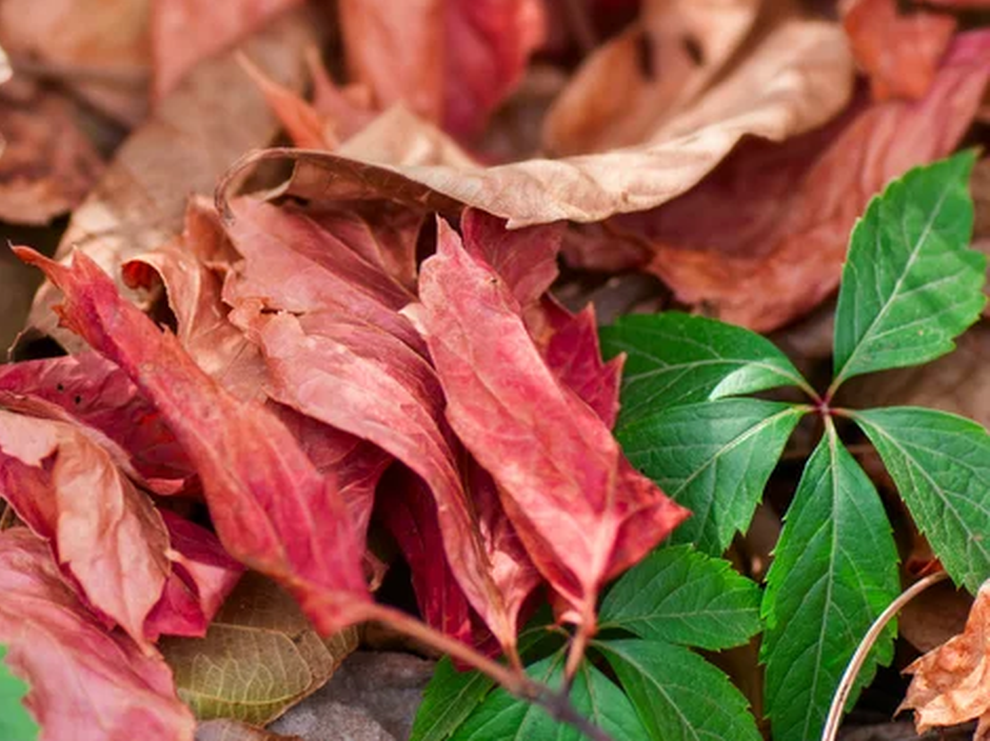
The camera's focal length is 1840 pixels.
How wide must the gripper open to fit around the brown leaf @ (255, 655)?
~3.4 cm

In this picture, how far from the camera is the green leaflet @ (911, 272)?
~37.7 cm

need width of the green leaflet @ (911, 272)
~3.0 cm

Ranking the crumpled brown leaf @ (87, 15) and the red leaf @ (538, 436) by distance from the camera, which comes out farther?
the crumpled brown leaf

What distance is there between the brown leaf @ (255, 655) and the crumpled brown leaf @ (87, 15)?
~21.3 cm

